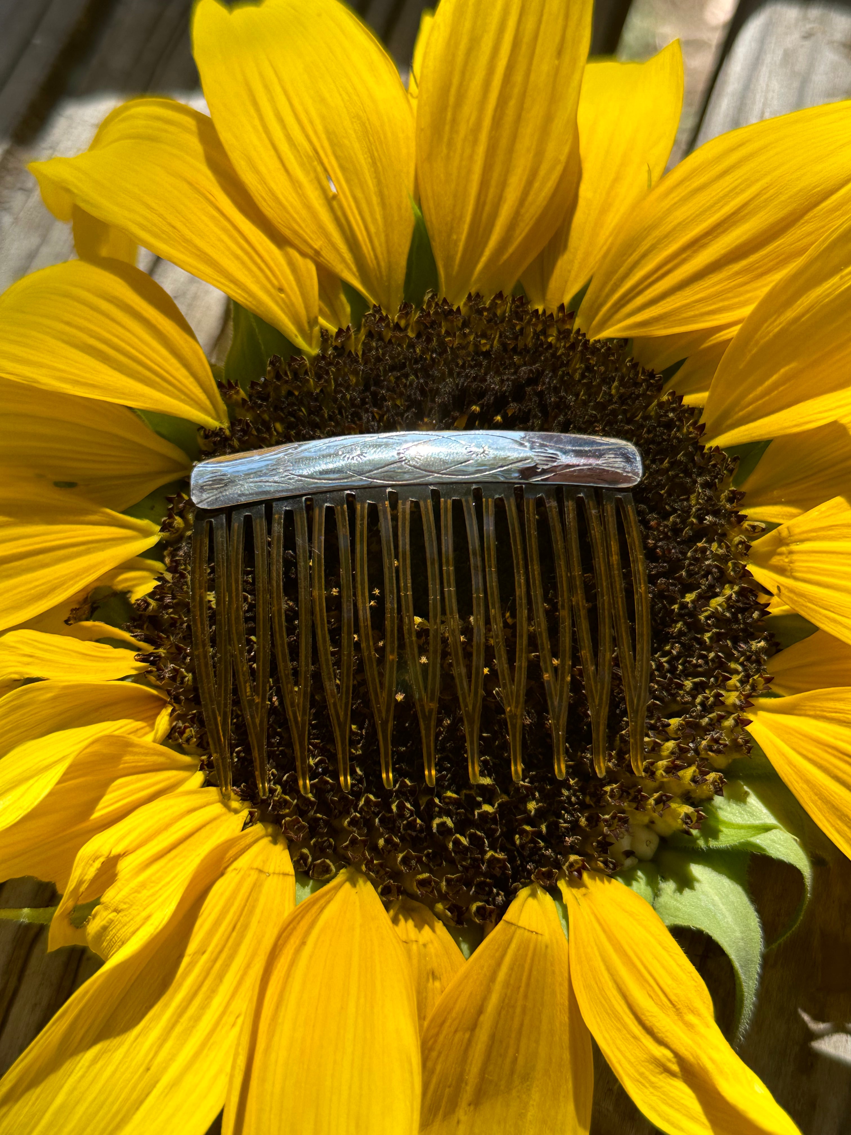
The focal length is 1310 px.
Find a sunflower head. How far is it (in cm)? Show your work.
Location: (391, 745)
Edges: (463, 922), (486, 304)
Span in pixels = sqrt((486 - 463)^2 + (922 - 304)^2) = 618 px
Actual span ≈ 9.9 cm
Depth = focal length * actual span / span in pixels = 1310 * 9.9 / 618 = 21.0 cm
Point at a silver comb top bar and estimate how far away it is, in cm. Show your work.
Location: (414, 463)
Edges: (193, 473), (639, 456)
Span in pixels = sqrt((639 - 193)^2 + (473 - 456)^2) = 446 px
Actual span ≈ 6.9 cm
Depth = focal length * actual span / span in pixels = 1310 * 6.9 / 446 = 20.3 cm
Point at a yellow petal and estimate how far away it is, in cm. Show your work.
Location: (193, 212)
Edges: (95, 137), (315, 310)
Span in pixels = sqrt((315 - 95)^2 + (310 - 137)^2) = 280 px
Actual span ≈ 4.6 cm
Depth = focal length * actual span / span in pixels = 1310 * 4.6 / 280 = 21.5 cm
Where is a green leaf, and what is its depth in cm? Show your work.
Location: (715, 913)
Edges: (683, 851), (747, 1029)
Span in pixels = sqrt((747 - 683)^2 + (1029 - 851)^2) = 189 px
Actual span ≈ 2.9 cm
Depth = focal length * actual span / span in pixels = 1310 * 2.9 / 189 = 20.1 cm
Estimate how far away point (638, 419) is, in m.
0.22
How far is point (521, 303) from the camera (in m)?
0.22
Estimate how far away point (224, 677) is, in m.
0.21
